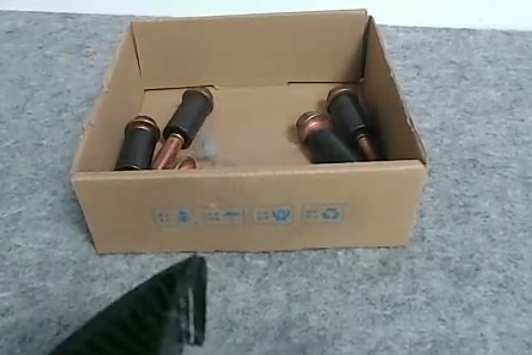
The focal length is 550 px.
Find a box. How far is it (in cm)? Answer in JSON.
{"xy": [271, 67], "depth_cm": 36.5}
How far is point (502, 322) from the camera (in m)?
0.232
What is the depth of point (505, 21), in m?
0.425
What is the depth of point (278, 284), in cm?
25.1
